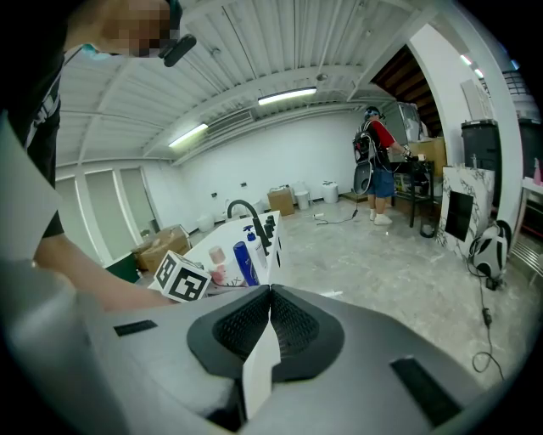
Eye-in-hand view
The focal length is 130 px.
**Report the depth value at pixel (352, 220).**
203.4 centimetres

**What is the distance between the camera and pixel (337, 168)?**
359.3 centimetres

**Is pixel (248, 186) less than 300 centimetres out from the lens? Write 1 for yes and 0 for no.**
0

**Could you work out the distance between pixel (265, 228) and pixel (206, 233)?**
353.5 centimetres

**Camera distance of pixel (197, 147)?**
338.0 centimetres

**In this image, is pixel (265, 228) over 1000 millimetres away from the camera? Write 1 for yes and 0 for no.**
0

